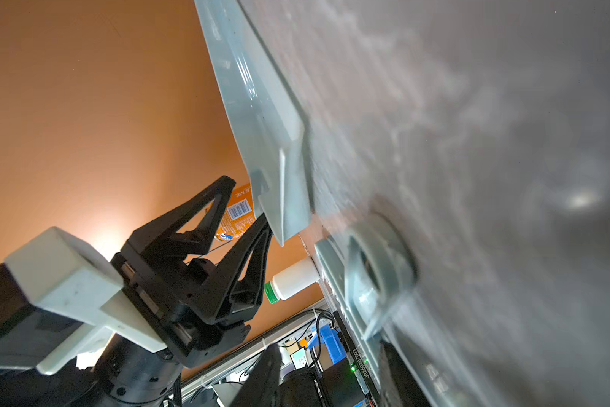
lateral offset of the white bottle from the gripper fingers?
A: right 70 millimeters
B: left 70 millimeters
B
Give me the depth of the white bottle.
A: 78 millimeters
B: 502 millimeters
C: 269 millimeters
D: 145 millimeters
B
